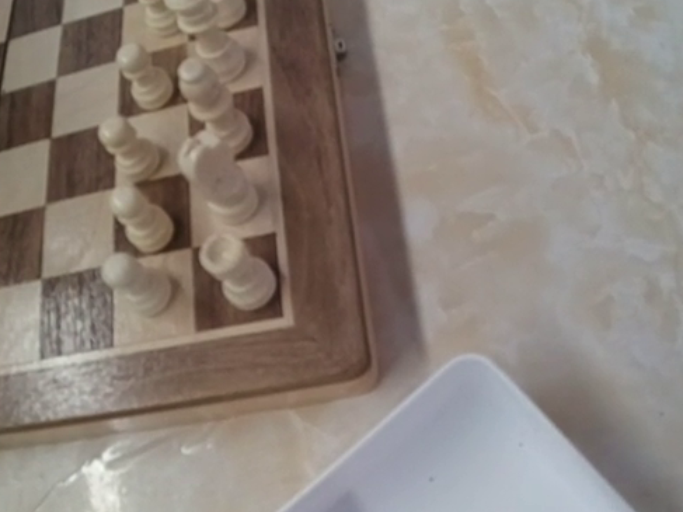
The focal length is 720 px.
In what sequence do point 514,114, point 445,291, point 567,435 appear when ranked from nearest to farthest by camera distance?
point 567,435 → point 445,291 → point 514,114

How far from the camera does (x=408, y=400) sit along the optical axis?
8.57 inches

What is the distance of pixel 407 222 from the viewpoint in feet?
0.85

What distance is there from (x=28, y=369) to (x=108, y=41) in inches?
5.53

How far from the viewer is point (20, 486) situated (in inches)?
9.77

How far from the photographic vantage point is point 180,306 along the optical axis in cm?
23.5

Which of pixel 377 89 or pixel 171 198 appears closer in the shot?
pixel 171 198

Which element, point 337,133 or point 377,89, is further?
point 377,89

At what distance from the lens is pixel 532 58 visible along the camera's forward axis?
277 millimetres

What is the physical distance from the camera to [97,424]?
23.1 centimetres

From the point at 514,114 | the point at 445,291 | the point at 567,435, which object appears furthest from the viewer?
the point at 514,114

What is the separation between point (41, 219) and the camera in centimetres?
26.0

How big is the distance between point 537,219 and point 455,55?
0.262ft

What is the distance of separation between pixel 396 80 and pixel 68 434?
0.604ft

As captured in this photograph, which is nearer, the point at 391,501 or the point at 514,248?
the point at 391,501

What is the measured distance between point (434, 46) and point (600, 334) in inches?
5.31

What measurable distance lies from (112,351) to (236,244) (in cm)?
6.5

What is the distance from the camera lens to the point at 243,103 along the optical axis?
26.3 cm

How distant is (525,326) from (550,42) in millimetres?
120

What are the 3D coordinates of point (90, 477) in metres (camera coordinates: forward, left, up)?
(0.245, 0.091, -0.080)

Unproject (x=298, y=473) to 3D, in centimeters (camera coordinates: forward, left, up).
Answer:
(23.3, 1.5, -7.3)

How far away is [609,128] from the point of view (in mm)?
259

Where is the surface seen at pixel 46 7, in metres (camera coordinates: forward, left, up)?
(0.306, 0.135, 0.114)
